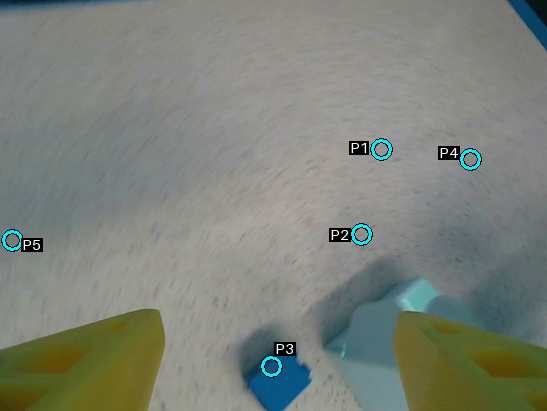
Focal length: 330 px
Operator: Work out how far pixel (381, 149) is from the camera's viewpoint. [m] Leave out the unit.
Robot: 0.387
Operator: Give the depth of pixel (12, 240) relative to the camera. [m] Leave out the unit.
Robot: 0.262
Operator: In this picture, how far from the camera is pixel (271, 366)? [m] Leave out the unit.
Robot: 0.247
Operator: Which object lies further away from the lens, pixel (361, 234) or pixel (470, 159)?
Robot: pixel (470, 159)
